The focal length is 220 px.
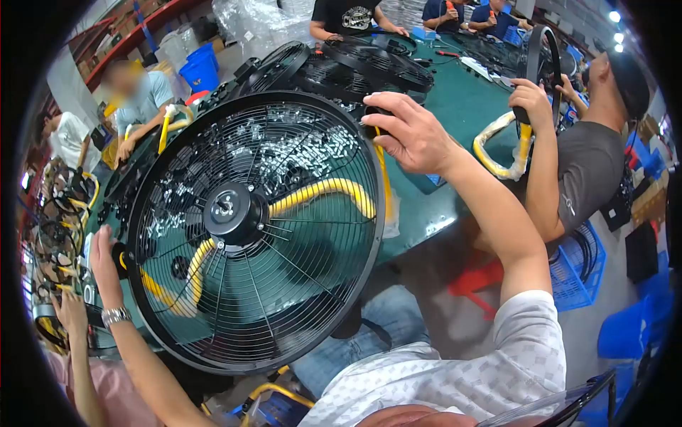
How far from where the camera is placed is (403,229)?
49.5 cm

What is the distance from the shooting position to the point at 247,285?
26.9cm

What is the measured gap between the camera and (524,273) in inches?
9.58

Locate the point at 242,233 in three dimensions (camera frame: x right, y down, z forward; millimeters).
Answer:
(-159, 22, 294)

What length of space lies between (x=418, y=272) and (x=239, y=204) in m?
1.074

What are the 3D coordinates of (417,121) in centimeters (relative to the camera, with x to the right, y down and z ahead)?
(8.3, -11.9, 24.0)

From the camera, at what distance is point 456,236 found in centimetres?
110.9

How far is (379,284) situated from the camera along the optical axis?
1136mm

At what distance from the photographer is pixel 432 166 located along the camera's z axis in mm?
271

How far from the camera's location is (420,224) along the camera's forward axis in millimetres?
495

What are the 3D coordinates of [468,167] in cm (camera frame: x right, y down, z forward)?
(17.0, -7.3, 27.3)

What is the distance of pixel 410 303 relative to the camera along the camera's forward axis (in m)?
0.567

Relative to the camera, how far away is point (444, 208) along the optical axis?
0.500 m

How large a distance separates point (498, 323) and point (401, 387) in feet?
0.535

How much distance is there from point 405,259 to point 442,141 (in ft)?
3.279
